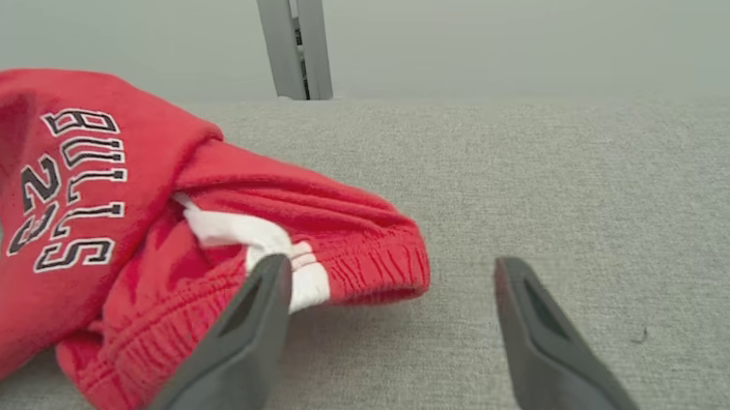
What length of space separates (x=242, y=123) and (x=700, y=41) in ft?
1.737

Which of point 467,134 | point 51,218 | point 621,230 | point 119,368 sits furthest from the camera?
point 467,134

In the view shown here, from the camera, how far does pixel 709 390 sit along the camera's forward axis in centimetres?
16.1

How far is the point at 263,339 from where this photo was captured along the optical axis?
0.269ft

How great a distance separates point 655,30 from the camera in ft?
1.884

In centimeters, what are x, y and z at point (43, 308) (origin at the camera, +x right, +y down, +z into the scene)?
(-10.2, 3.3, 16.2)

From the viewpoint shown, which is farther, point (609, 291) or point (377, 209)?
point (609, 291)

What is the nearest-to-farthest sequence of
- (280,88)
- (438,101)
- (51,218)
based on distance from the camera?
(51,218) < (438,101) < (280,88)

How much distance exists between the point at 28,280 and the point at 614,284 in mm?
210

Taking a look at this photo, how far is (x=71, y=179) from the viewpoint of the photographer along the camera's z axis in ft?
0.570

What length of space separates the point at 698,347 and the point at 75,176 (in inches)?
8.76

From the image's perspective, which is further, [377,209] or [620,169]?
[620,169]

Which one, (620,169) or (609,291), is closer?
(609,291)

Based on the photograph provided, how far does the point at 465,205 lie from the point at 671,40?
48.3 centimetres

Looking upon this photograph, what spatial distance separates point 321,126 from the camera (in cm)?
32.7

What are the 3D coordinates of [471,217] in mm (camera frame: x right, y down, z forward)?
(49, 6, 238)

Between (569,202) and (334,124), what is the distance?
153 mm

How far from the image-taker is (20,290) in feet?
0.538

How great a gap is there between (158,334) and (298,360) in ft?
0.180

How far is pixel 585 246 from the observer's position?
0.217 meters

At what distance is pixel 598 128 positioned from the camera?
30.6 centimetres

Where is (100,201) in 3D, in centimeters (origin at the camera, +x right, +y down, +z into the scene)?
(-8.7, -0.1, 17.0)

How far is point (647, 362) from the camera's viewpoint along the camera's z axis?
0.171 metres
